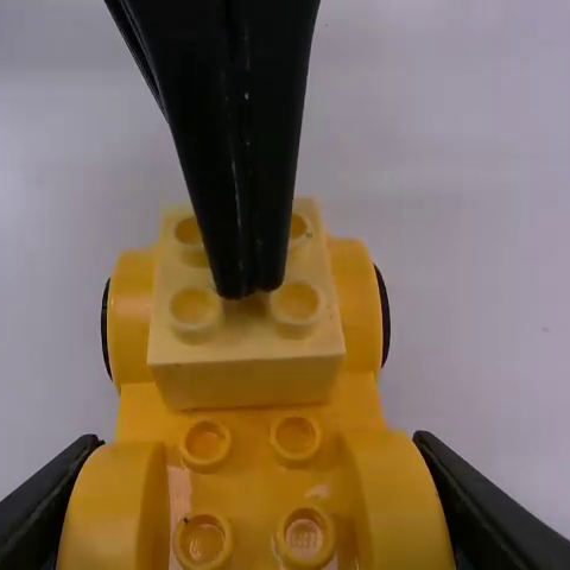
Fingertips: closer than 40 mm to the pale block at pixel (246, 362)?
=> yes
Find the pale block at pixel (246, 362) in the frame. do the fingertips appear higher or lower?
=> lower
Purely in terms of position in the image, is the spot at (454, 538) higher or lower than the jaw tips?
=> lower
